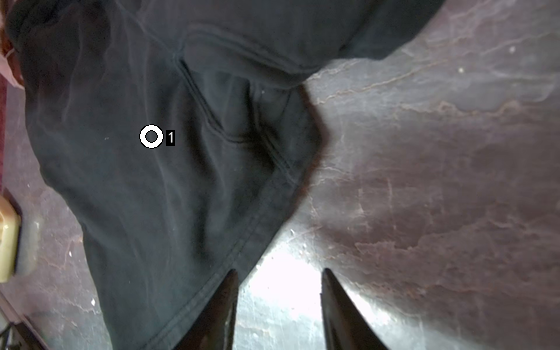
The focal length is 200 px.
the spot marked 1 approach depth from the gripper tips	8.0 centimetres
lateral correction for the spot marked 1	left
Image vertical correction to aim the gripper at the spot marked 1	up
